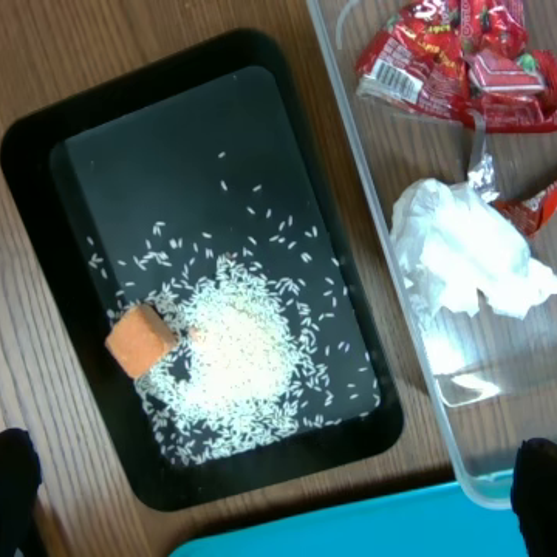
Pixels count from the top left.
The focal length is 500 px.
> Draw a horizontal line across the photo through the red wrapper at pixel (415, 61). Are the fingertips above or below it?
below
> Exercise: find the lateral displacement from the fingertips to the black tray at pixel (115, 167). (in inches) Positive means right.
-4.3
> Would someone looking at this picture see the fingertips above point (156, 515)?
yes
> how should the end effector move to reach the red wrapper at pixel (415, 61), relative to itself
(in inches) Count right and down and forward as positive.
[3.3, -2.3, 10.1]
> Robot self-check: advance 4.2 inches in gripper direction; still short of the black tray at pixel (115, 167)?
yes
